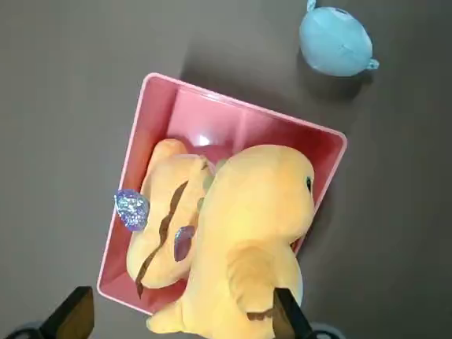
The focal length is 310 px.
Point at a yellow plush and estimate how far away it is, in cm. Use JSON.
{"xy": [258, 202], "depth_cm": 30.2}
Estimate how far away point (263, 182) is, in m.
0.304
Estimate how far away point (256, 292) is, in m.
0.270
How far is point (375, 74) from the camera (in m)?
0.397
